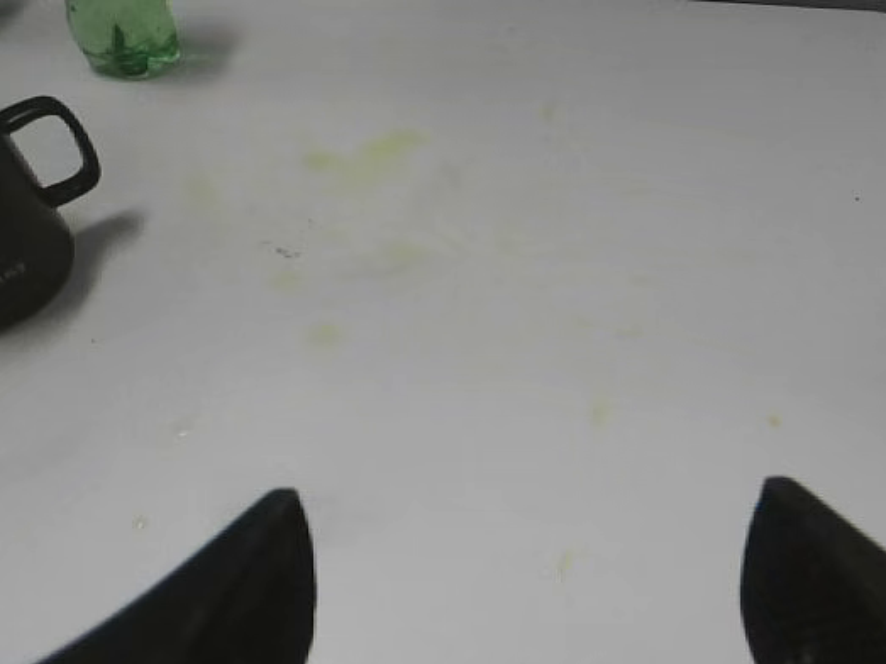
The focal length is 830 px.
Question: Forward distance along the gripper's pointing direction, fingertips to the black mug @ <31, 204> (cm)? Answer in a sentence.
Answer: To be level with the black mug @ <31, 204>, the gripper must still advance 29.3 cm.

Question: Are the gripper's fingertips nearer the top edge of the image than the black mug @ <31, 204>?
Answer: No.

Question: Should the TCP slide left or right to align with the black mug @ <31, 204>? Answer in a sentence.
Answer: Measured against the claw, the black mug @ <31, 204> lies left.

